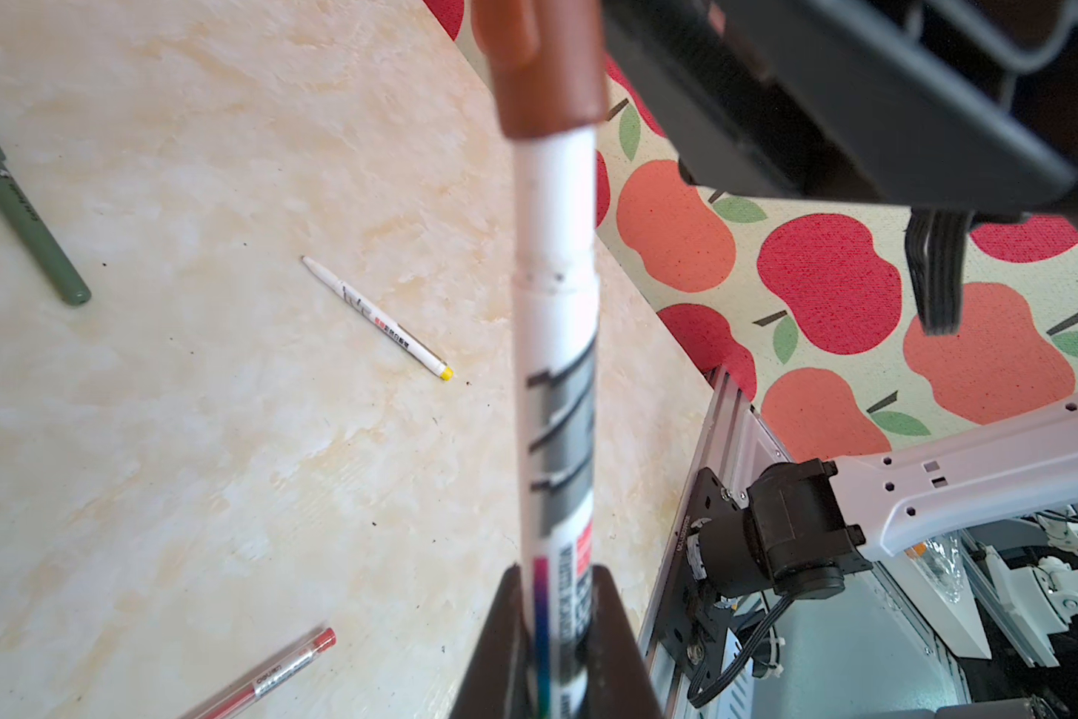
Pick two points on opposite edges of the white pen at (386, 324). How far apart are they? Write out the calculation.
Real size ≈ 13.2 cm
Opposite edges: (303, 255), (451, 377)
Apparent size = sqrt((451 - 303)^2 + (377 - 255)^2) = 192 px
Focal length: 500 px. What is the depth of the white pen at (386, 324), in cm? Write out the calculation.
Distance = focal length * real size / apparent size = 500 * 13.2 / 192 = 34.4 cm
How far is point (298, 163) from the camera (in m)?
0.390
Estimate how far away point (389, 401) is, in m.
0.341
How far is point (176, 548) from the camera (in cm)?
23.0
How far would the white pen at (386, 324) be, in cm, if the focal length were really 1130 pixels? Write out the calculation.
Distance = focal length * real size / apparent size = 1130 * 13.2 / 192 = 77.7 cm
